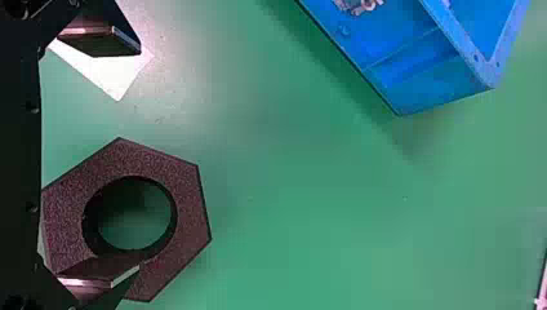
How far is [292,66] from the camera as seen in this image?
0.280 m

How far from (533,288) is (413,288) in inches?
9.66

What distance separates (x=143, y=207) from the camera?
209mm

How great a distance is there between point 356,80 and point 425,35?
85 millimetres

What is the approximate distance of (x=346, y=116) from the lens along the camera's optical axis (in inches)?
11.86

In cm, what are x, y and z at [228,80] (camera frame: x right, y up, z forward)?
(-4.1, 6.9, 24.9)

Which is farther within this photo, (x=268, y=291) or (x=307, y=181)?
(x=307, y=181)

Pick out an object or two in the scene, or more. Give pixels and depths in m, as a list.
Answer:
- nut (188, 207): 0.175 m

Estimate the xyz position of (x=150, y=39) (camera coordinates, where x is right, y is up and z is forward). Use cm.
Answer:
(-10.1, 9.6, 22.5)

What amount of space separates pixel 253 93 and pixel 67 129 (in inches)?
5.76

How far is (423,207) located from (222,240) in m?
0.246

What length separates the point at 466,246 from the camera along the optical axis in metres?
0.356

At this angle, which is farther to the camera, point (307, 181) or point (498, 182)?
point (498, 182)

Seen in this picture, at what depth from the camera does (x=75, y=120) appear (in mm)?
195

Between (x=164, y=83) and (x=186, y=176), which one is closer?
(x=186, y=176)

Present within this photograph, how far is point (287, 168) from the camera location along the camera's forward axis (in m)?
0.262

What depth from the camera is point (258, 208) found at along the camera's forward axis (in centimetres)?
24.5

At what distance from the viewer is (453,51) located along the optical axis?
9.41 inches
